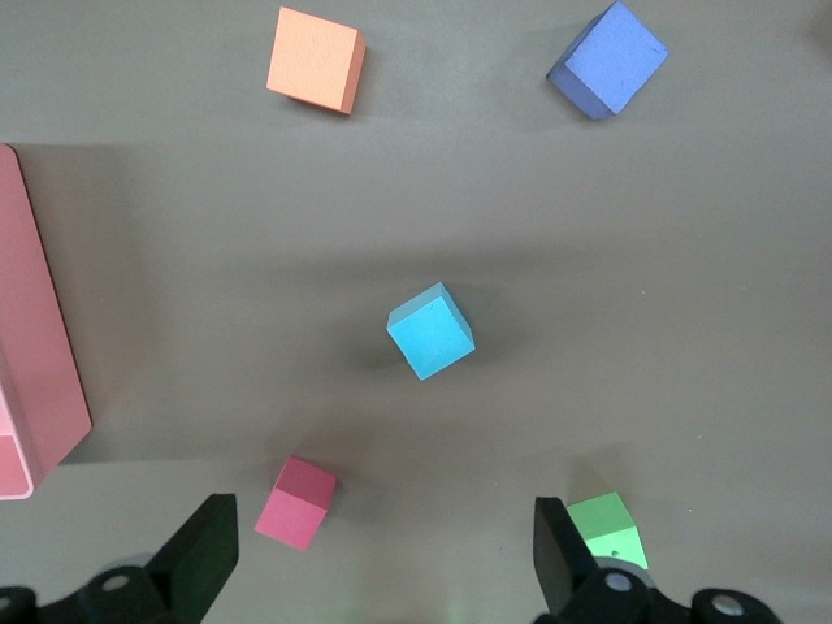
which direction should the robot hand go, and how much, to face the red block at column 295, row 510 straight on
Reply in plain English.
Answer:
Depth aside, aligning with the red block at column 295, row 510 needs a move of 11.8 centimeters left and 16.6 centimeters down.
which direction should the robot hand go, and how much, to face the blue block at column 614, row 57 straight on
Reply in plain English.
Answer:
Depth aside, aligning with the blue block at column 614, row 57 needs a move of 16.1 centimeters right and 24.4 centimeters up.
How far back from the lens is the blue block at column 614, row 57? Reply in plain English.
Answer:
Looking through the camera, the blue block at column 614, row 57 is about 38.9 centimeters away.
